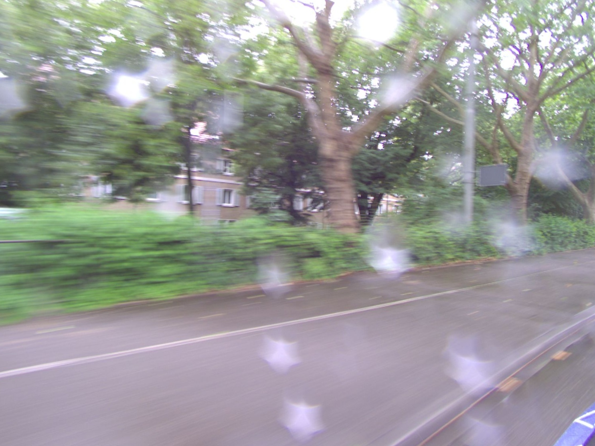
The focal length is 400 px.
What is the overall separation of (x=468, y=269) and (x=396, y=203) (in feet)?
12.5

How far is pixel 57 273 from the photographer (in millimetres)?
5493

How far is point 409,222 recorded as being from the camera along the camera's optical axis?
1390cm

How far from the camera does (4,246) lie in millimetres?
5574

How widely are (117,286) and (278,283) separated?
3.30 meters

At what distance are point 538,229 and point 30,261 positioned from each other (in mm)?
18482

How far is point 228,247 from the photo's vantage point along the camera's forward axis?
756 cm

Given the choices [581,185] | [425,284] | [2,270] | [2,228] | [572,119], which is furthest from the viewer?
[572,119]

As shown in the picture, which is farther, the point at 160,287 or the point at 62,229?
the point at 160,287

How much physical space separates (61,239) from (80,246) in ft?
0.89

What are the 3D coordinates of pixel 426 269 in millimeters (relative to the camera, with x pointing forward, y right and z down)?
(11581, 3618, 1265)

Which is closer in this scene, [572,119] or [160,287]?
[160,287]

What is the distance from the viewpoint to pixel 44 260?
5.49 meters

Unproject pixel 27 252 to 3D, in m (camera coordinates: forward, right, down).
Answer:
(5.39, -3.84, 0.40)

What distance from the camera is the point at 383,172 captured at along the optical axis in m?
25.4

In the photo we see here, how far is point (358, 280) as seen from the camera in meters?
9.24

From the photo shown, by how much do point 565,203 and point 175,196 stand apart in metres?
30.9

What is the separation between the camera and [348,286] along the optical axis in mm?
9393

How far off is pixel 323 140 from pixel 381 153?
13.3m

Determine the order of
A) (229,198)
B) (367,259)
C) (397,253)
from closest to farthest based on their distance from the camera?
(367,259) → (397,253) → (229,198)

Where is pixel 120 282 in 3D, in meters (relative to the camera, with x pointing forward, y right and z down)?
(6.25, -2.88, 0.93)

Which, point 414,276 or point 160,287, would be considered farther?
point 414,276

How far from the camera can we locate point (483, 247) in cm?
1423
